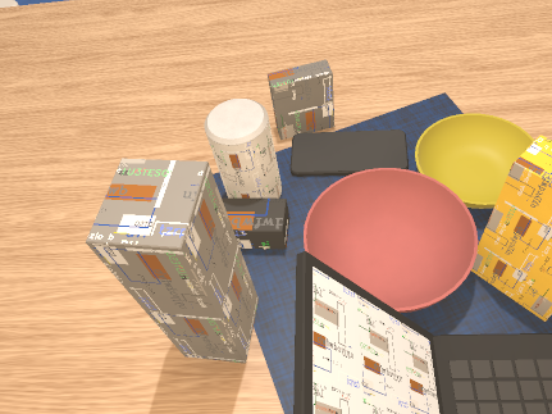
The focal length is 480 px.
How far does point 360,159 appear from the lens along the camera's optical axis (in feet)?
1.92

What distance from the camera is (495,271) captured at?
1.493 feet

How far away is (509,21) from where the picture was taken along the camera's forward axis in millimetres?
721

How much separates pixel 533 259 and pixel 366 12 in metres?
0.52

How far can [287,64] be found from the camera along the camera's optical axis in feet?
2.38

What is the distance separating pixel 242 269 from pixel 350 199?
160mm

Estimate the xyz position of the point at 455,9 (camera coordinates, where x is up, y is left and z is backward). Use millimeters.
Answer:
(304, -278, -754)

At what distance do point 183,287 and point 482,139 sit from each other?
418 mm

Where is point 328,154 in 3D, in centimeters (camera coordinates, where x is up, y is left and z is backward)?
(6.5, -6.6, -59.7)

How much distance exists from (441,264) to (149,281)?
0.30 m

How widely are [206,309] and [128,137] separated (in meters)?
0.39

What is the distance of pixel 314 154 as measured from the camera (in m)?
0.60

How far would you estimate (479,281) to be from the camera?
18.81 inches

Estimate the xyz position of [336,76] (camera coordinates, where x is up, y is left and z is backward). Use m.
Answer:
(0.187, -0.087, -0.697)

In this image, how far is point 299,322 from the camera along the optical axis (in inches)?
11.72

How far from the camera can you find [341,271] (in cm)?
49.6

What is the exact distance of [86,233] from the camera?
1.915ft
